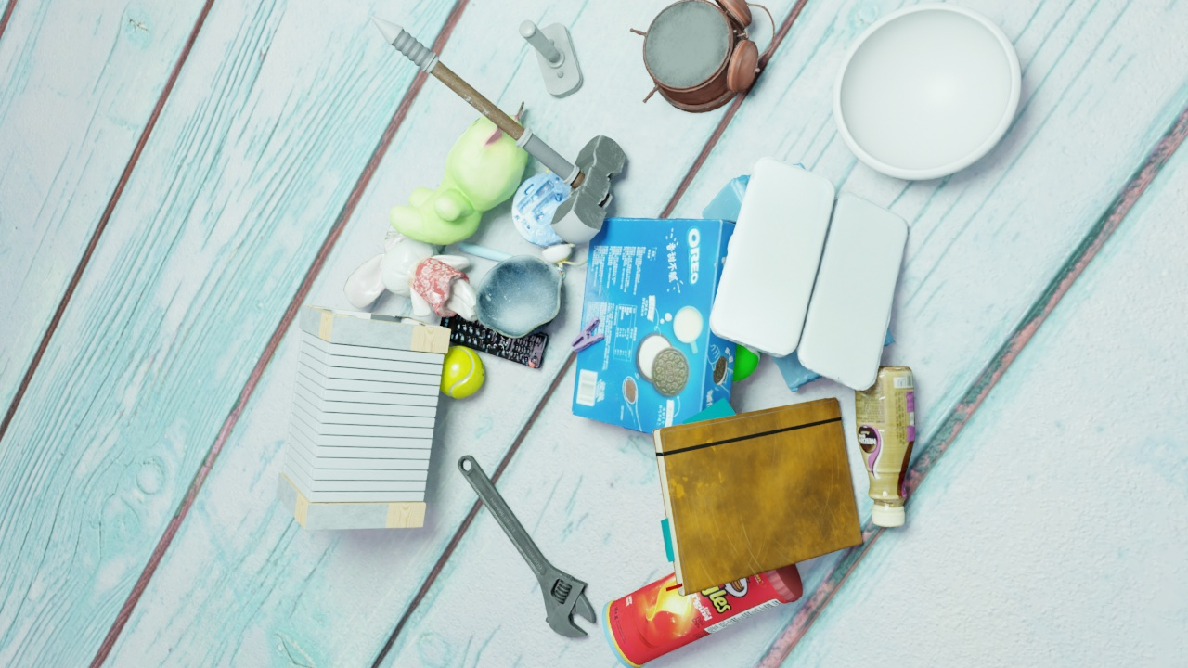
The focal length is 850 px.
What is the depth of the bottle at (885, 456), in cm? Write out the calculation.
Endpoints: (883, 366), (888, 527)
True span ≈ 16.9 cm
Span in the image = √((888 − 883)² + (527 − 366)²) = 161 px
Distance = focal length × true span / span in the image = 850 × 16.9 / 161 = 89.2 cm
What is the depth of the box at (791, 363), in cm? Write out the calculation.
Endpoints: (717, 192), (820, 376)
True span ≈ 23.3 cm
Span in the image = √((820 − 717)² + (376 − 192)²) = 211 px
Distance = focal length × true span / span in the image = 850 × 23.3 / 211 = 93.9 cm
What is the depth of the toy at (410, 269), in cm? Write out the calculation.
Endpoints: (345, 281), (476, 300)
True span ≈ 16.9 cm
Span in the image = √((476 − 345)² + (300 − 281)²) = 132 px
Distance = focal length × true span / span in the image = 850 × 16.9 / 132 = 108.8 cm
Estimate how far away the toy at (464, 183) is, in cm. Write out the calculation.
Endpoints: (509, 137), (413, 240)
True span ≈ 17.3 cm
Span in the image = √((509 − 413)² + (240 − 137)²) = 141 px
Distance = focal length × true span / span in the image = 850 × 17.3 / 141 = 104.3 cm
